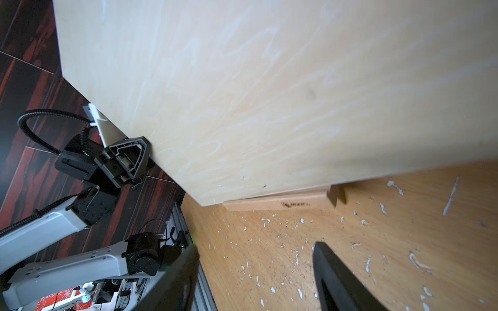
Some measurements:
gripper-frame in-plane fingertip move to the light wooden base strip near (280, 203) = 0.032 m right, 0.060 m down
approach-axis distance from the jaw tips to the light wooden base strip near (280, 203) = 0.109 m
